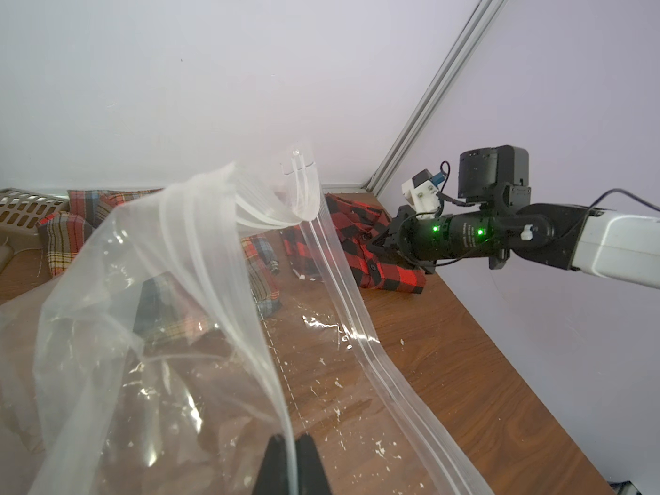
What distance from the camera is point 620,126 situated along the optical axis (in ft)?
1.727

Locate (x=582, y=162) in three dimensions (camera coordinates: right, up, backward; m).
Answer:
(0.391, 0.125, -0.562)

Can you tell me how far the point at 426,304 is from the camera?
2.135 ft

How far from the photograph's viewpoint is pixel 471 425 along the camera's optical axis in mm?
512

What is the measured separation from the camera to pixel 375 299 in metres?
0.588

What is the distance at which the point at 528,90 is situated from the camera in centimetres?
59.9

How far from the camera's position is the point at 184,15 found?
36.4 cm

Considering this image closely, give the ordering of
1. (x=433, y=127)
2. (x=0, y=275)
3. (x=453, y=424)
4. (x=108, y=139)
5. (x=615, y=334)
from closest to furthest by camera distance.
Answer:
(x=0, y=275) < (x=108, y=139) < (x=453, y=424) < (x=615, y=334) < (x=433, y=127)

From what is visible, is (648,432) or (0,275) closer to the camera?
(0,275)

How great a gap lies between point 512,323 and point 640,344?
0.169 m

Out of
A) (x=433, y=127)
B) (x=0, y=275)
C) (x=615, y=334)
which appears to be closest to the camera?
(x=0, y=275)

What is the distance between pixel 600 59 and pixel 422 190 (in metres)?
0.317

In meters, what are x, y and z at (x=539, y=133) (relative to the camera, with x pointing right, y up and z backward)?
(0.348, 0.180, -0.596)

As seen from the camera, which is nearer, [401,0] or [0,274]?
[0,274]

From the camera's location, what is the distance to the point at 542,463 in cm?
53.1

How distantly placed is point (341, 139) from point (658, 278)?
19.98 inches

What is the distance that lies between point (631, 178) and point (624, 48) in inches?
6.70

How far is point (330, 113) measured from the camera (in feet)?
1.986

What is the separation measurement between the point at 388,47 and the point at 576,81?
0.948ft

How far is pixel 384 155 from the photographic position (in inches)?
31.22

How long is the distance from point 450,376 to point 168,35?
2.045ft

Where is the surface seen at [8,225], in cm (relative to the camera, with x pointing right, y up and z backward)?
(-38.5, 2.6, -32.9)

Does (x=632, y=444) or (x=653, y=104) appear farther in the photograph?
(x=632, y=444)
